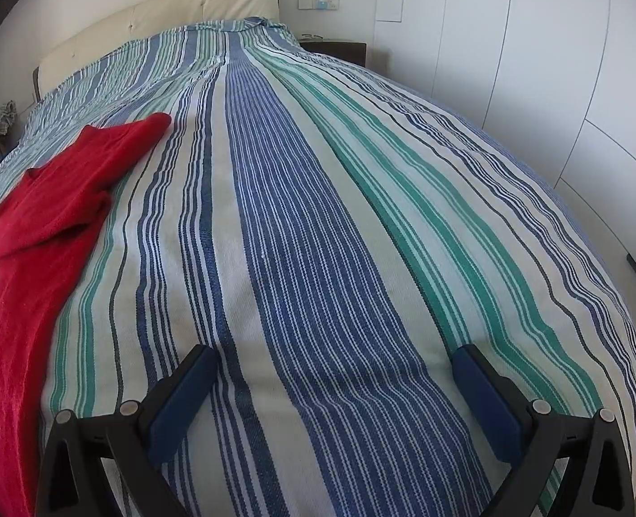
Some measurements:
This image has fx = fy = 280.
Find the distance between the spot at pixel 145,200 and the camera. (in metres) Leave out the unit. 0.145
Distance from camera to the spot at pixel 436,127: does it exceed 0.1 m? yes
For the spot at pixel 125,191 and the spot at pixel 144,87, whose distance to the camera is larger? spot at pixel 144,87
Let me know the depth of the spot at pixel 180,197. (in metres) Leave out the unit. 0.143
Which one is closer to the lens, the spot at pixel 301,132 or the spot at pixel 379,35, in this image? spot at pixel 301,132
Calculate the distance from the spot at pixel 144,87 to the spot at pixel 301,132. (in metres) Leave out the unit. 0.705
